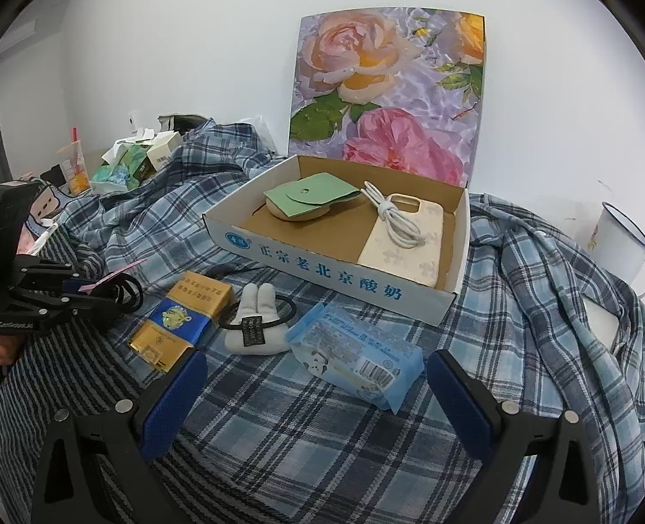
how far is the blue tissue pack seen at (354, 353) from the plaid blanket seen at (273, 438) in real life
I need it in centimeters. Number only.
7.0

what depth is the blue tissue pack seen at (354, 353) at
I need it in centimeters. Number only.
14.2

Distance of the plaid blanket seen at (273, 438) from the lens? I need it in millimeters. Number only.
126

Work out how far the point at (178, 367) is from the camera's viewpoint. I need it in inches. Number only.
3.2

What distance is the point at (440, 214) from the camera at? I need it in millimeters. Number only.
282

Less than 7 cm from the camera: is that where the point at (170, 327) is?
no

